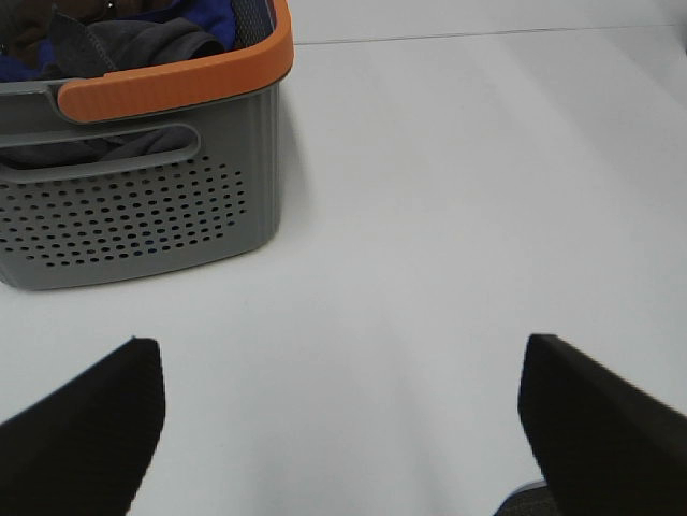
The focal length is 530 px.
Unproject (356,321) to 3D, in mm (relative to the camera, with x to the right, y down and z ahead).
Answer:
(12, 69, 419)

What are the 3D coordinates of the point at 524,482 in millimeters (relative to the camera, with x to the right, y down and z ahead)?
(118, 159, 344)

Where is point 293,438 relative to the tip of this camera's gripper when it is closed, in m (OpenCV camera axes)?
(-0.032, 0.104, 0.235)

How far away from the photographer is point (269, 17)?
1.217 ft

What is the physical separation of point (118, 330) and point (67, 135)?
0.532 feet

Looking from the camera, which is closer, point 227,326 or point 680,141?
point 227,326

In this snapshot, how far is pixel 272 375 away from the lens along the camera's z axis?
0.384 m

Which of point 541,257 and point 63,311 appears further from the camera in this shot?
point 541,257

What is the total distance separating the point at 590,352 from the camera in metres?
0.411

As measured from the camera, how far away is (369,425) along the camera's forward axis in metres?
0.363

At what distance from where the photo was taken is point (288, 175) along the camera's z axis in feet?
1.740

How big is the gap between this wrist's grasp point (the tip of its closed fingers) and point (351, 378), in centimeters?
27.5

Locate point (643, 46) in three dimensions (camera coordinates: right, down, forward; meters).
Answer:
(0.421, -0.262, 0.746)

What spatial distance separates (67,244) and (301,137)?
0.885ft

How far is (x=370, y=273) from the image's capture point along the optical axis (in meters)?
0.451

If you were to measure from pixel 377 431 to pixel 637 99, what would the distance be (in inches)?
21.15

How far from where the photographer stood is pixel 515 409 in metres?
0.377

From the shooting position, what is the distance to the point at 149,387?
0.111 m

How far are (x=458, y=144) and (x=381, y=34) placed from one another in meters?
0.245

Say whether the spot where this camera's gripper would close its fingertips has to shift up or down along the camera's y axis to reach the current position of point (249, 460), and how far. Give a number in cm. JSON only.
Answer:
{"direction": "down", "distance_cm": 11.4}

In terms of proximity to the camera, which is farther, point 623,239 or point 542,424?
point 623,239

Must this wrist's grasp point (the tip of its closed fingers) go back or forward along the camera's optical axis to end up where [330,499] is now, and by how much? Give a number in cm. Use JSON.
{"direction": "forward", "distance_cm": 21.0}

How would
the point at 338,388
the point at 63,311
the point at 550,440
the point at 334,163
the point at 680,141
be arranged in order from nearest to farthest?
the point at 550,440
the point at 338,388
the point at 63,311
the point at 334,163
the point at 680,141

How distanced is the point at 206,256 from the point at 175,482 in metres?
0.170

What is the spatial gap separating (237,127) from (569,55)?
0.555 metres

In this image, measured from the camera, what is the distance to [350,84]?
25.44 inches

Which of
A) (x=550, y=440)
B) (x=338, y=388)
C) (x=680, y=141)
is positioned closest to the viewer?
(x=550, y=440)
